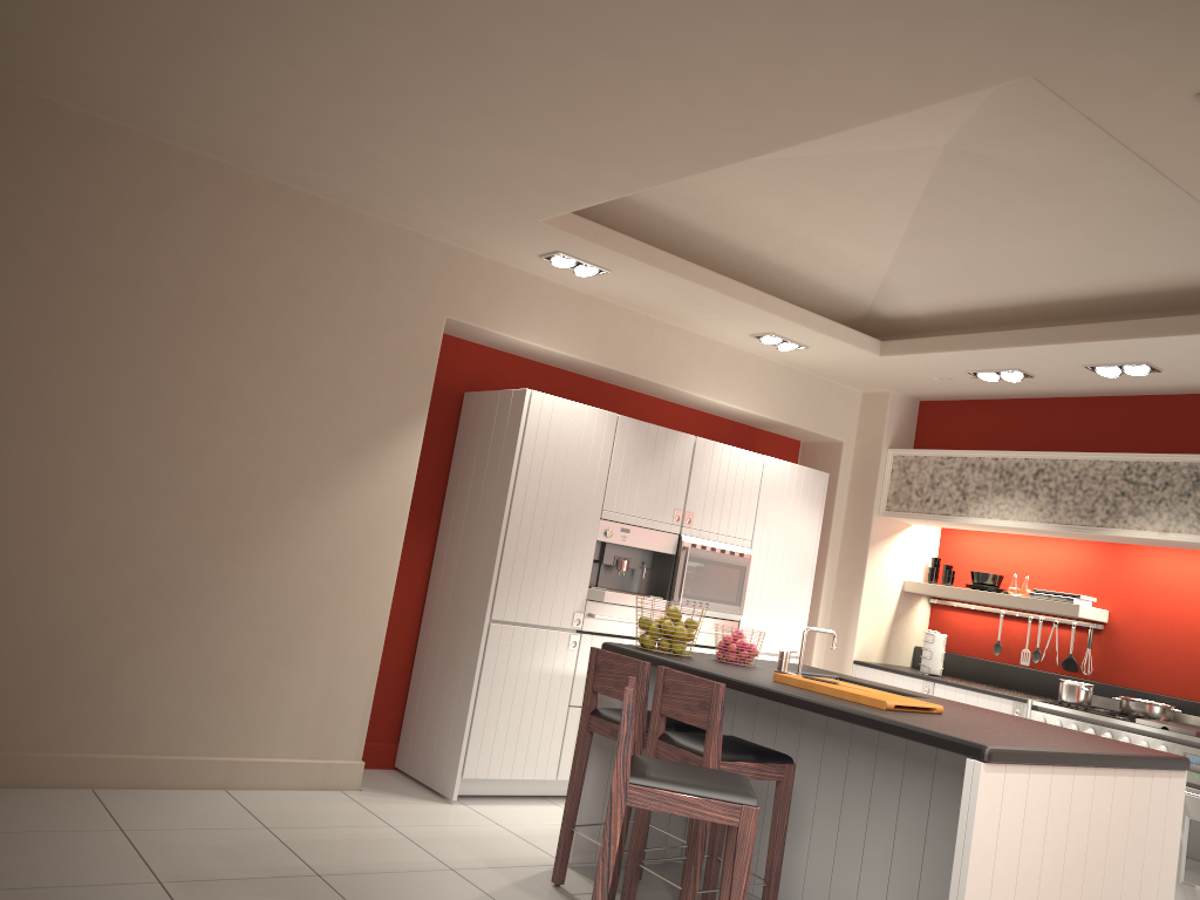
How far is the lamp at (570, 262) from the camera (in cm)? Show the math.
Opposite edges: (541, 257), (607, 272)
True span ≈ 38.1 cm
Apparent span = √((607 - 541)² + (272 - 257)²) = 68 px
Focal length ≈ 1040 px
Distance = focal length · true span / apparent span = 1040 · 38.1 / 68 = 582.7 cm
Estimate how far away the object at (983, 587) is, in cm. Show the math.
Opposite edges: (964, 585), (1001, 591)
True span ≈ 27.4 cm
Apparent span = √((1001 - 964)² + (591 - 585)²) = 37 px
Distance = focal length · true span / apparent span = 1040 · 27.4 / 37 = 770.2 cm
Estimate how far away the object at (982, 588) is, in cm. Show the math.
Opposite edges: (965, 585), (1003, 591)
True span ≈ 27.8 cm
Apparent span = √((1003 - 965)² + (591 - 585)²) = 38 px
Distance = focal length · true span / apparent span = 1040 · 27.8 / 38 = 760.8 cm
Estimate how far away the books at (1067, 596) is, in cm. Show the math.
Opposite edges: (1030, 591), (1096, 601)
True span ≈ 44.9 cm
Apparent span = √((1096 - 1030)² + (601 - 591)²) = 67 px
Distance = focal length · true span / apparent span = 1040 · 44.9 / 67 = 697.0 cm
